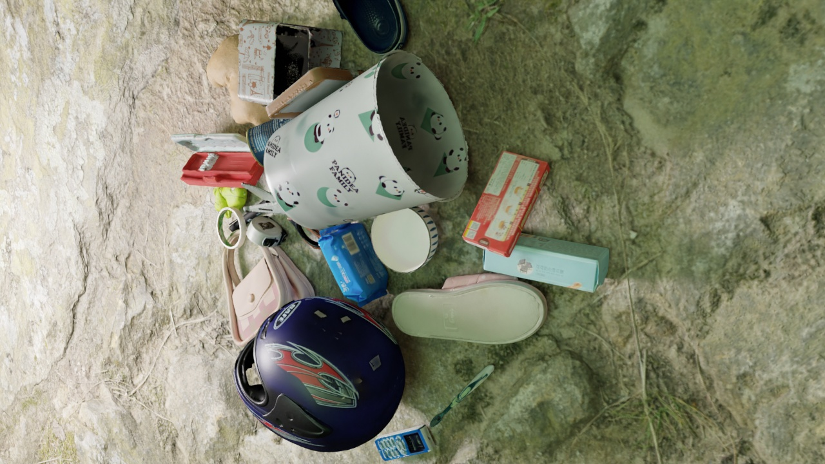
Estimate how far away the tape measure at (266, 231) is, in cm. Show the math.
Opposite edges: (246, 232), (287, 232)
Physical size ≈ 8.1 cm
Size in the image = 287 - 246 = 41 px
Focal length ≈ 590 px
Distance from the camera = focal length * physical size / size in the image = 590 * 8.1 / 41 = 116.6 cm
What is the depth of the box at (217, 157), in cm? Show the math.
Opposite edges: (182, 169), (263, 169)
Physical size ≈ 16.1 cm
Size in the image = 263 - 182 = 81 px
Distance from the camera = focal length * physical size / size in the image = 590 * 16.1 / 81 = 117.3 cm
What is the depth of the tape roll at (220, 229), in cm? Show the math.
Opposite edges: (230, 207), (230, 249)
Physical size ≈ 8.6 cm
Size in the image = 249 - 207 = 42 px
Distance from the camera = focal length * physical size / size in the image = 590 * 8.6 / 42 = 120.8 cm
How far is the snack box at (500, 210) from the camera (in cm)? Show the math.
Opposite edges: (527, 156), (484, 249)
Physical size ≈ 15.2 cm
Size in the image = sqrt((527 - 484)^2 + (249 - 156)^2) = 102 px
Distance from the camera = focal length * physical size / size in the image = 590 * 15.2 / 102 = 87.9 cm
